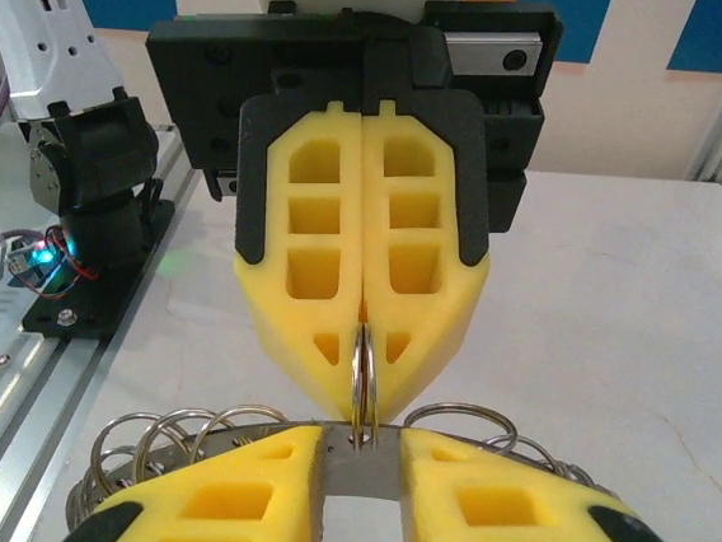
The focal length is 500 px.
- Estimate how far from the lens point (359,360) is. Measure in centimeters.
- 9.1 cm
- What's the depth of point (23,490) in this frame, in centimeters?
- 28.7 cm
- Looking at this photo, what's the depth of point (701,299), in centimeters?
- 48.4 cm
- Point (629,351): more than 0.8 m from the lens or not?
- no
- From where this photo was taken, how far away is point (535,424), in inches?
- 13.9 in
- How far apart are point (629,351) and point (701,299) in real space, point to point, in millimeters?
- 131 mm
